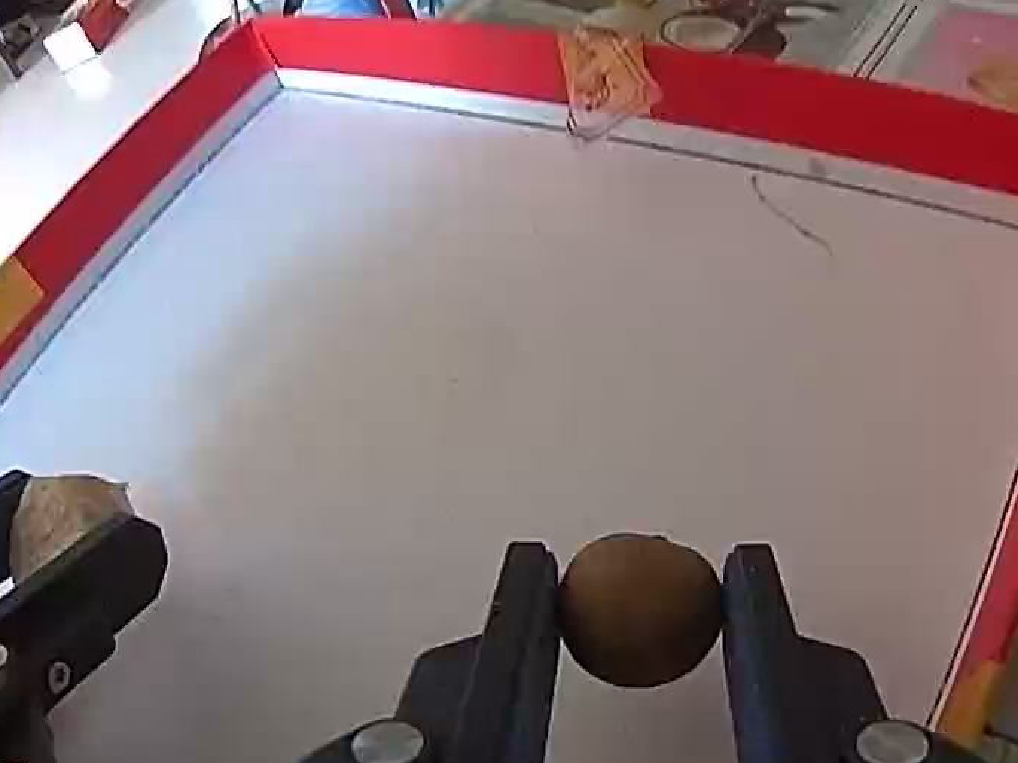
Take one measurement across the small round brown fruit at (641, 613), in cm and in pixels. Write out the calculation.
Real size ≈ 1.9 cm
Edges: (641, 534), (641, 686)
Size in pixels = 686 − 534 = 152 px
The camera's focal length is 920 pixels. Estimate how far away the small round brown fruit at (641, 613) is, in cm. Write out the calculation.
Distance = focal length × real size ÷ size in pixels = 920 × 1.9 ÷ 152 = 11.5 cm
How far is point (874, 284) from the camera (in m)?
0.183
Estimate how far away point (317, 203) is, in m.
0.239
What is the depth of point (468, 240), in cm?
21.6
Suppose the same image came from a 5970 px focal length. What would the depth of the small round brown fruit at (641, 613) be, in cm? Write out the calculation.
Distance = focal length × real size ÷ size in pixels = 5970 × 1.9 ÷ 152 = 74.6 cm
